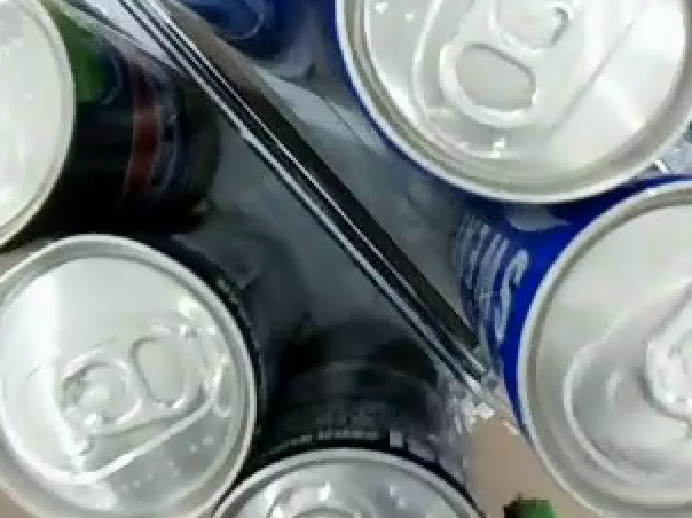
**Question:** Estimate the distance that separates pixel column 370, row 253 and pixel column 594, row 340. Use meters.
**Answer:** approx. 0.14 m

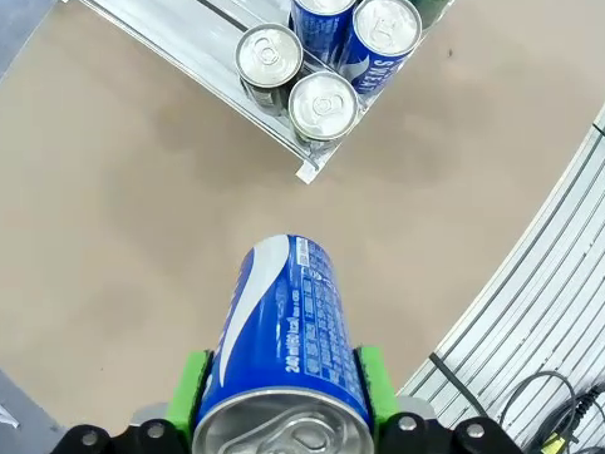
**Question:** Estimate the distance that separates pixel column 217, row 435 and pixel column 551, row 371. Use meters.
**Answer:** approx. 0.67 m

